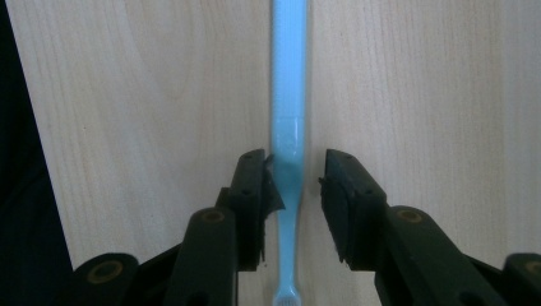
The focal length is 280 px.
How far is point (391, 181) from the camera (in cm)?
11.9
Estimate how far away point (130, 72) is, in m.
0.115
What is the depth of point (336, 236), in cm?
8.1
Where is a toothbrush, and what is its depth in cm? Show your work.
Pixel: (282, 110)
Edge pixels: (273, 152), (302, 153)
Span in pixels = sqrt((302 - 273)^2 + (153 - 152)^2) = 29 px
Physical span ≈ 1.2 cm
Distance from the camera = focal length * physical span / span in pixels = 280 * 1.2 / 29 = 11.6 cm
